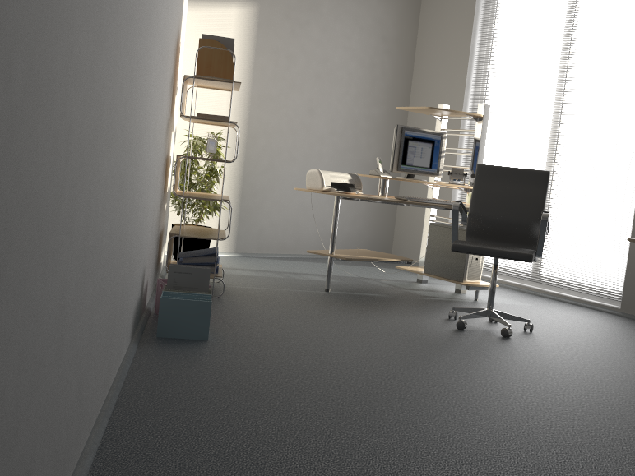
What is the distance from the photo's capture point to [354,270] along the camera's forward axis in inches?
267

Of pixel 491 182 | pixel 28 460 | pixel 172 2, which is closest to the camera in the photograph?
pixel 28 460

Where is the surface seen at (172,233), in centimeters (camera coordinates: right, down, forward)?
(-92, -3, 468)

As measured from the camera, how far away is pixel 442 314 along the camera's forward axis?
496 centimetres

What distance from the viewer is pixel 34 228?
4.03 ft

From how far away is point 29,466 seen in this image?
137 centimetres

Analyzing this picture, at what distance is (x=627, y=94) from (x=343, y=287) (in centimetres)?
278

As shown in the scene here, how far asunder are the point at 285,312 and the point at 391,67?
4023 mm

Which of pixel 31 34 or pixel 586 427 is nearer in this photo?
pixel 31 34

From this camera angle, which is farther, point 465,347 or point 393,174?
point 393,174

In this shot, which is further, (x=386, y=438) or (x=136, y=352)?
(x=136, y=352)

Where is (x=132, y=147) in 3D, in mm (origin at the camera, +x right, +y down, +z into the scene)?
(-652, -319, 2595)

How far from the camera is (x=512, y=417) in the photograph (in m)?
2.86

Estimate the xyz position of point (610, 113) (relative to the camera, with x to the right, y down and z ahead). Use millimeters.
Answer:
(2475, -1049, 6073)

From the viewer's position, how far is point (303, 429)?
249cm

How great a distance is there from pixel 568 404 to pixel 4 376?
8.47 feet

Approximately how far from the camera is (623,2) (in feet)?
19.4

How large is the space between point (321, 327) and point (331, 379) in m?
1.02

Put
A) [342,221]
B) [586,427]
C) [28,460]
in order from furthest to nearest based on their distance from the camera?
[342,221]
[586,427]
[28,460]

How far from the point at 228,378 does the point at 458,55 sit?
17.2ft

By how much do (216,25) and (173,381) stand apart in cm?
433

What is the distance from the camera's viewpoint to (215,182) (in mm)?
6034

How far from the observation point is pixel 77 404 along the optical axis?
1898 millimetres
